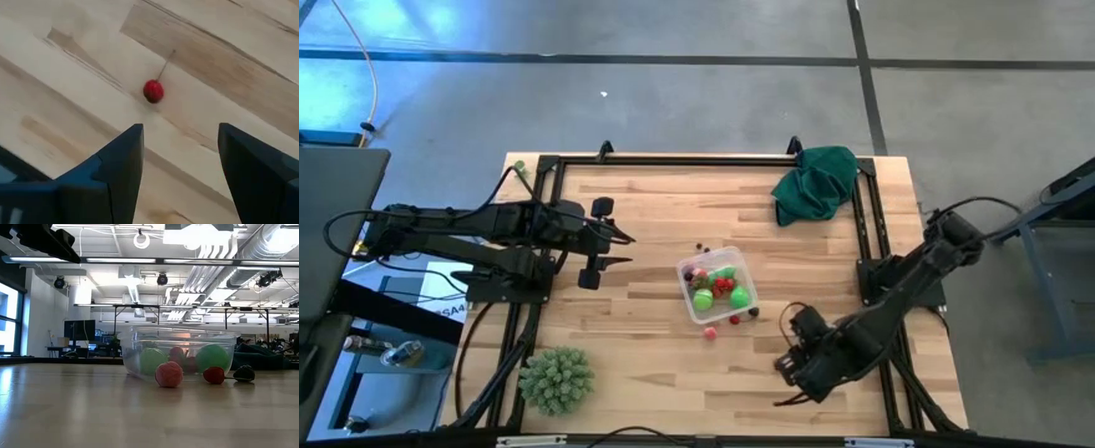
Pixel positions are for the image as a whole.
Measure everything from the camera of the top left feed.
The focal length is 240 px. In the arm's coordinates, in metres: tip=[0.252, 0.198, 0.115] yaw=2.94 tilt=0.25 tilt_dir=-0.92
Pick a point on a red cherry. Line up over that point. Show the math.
Red cherry: pixel (153, 91)
Spot straight below the gripper: (195, 87)
Error right in the picture ≈ -0.037 m
Error up in the picture ≈ -0.003 m
Picture right, in the arm's axes = (cos(yaw), sin(yaw)) = (cos(2.94), sin(2.94)) = (-0.980, 0.200)
Picture up, in the arm's axes = (-sin(yaw), cos(yaw)) = (-0.200, -0.980)
Move = error right × picture right + error up × picture up = -0.037 × (-0.980, 0.200) + (-0.003) × (-0.200, -0.980) = (0.037, -0.004) m
Goal = tip + move = (0.252, 0.198) + (0.037, -0.004) = (0.289, 0.194) m
Length of the move = √(0.037² + (-0.004)²) = 0.037 m
Already lined up (within 0.02 m)? 0.037 ≥ 0.02, so no
